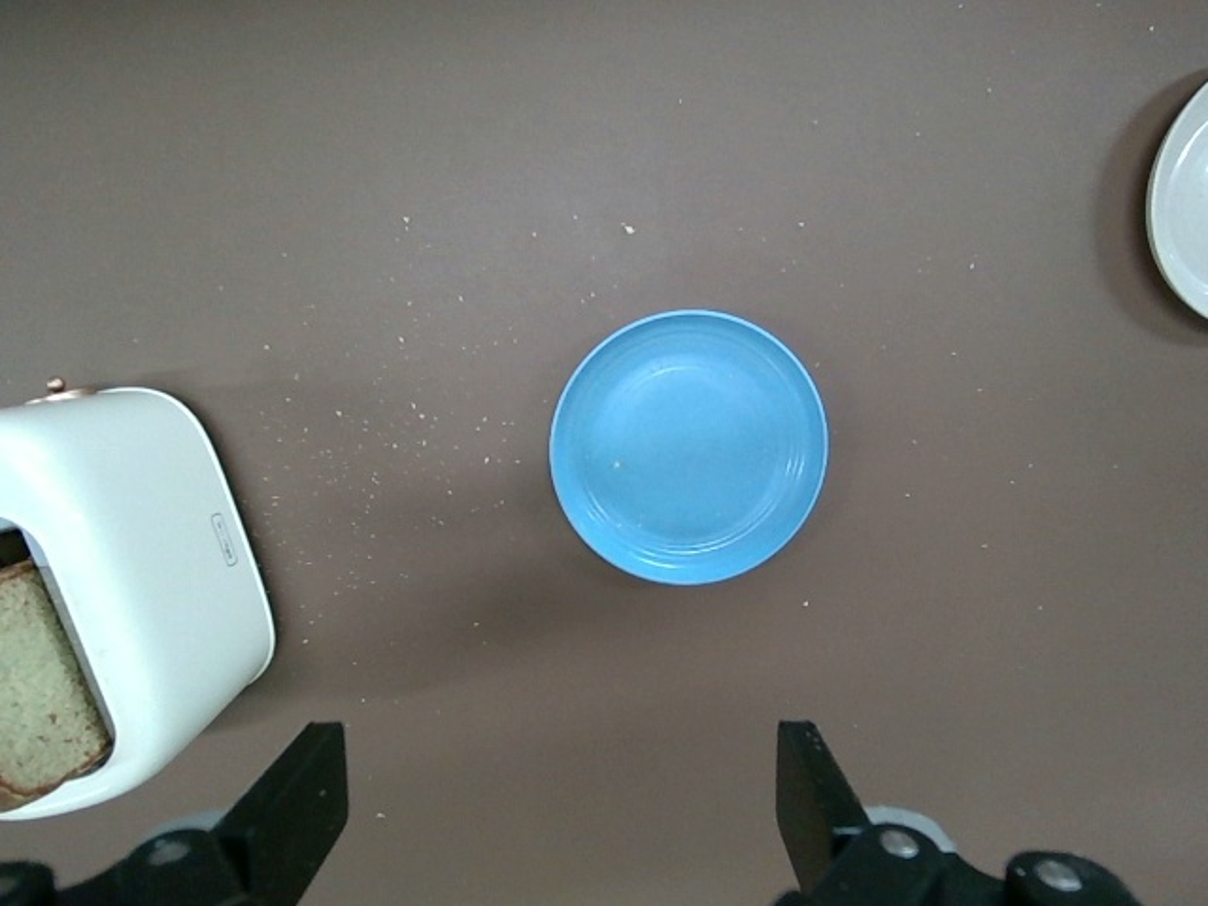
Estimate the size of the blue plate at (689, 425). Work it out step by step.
Physical size ≈ 19.8 cm
Opposite edges: (550, 448), (827, 448)
Size in pixels = 827 − 550 = 277 px
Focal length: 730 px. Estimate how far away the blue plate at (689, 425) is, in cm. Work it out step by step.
Depth = focal length × physical size / size in pixels = 730 × 19.8 / 277 = 52.2 cm
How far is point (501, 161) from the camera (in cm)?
50.0
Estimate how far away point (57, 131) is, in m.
0.484
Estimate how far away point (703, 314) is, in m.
0.502
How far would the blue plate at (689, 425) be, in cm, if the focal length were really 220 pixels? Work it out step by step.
Depth = focal length × physical size / size in pixels = 220 × 19.8 / 277 = 15.7 cm
